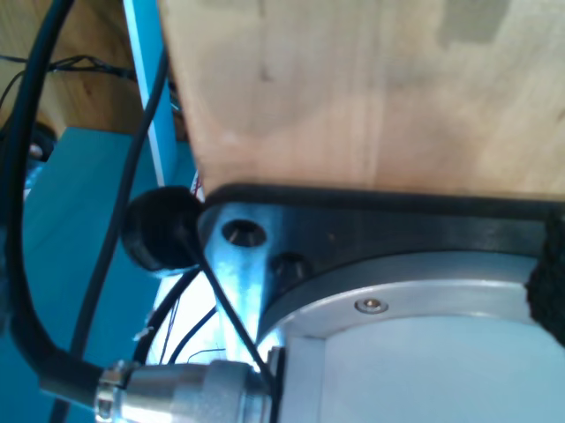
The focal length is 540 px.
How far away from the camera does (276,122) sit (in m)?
0.119

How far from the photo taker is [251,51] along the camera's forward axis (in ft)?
0.349

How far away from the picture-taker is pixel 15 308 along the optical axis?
5.44 inches

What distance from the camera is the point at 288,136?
0.401 feet

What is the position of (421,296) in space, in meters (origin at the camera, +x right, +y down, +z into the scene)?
(0.035, 0.020, 0.134)

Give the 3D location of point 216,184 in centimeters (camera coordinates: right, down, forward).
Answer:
(-1.6, -0.8, 13.8)

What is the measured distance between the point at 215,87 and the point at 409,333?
7.5 centimetres

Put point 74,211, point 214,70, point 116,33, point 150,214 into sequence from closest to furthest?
point 214,70 → point 150,214 → point 116,33 → point 74,211

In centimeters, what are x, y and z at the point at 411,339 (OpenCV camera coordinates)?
(3.2, 3.1, 13.3)

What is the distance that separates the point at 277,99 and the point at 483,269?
0.062 meters

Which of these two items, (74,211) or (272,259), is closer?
(272,259)

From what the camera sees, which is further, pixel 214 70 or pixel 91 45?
pixel 91 45

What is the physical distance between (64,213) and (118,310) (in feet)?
0.745

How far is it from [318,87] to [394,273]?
4.9 centimetres

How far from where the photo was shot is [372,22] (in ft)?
0.324

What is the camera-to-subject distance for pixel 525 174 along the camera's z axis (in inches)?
4.83

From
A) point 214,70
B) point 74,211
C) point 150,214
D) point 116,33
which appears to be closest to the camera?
point 214,70

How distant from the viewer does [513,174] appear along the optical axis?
4.86 inches

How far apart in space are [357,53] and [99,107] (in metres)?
1.060

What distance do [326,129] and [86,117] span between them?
108.2 cm

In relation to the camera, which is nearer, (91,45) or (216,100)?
(216,100)

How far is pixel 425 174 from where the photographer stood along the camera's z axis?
0.127 meters

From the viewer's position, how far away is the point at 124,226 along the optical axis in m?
0.151
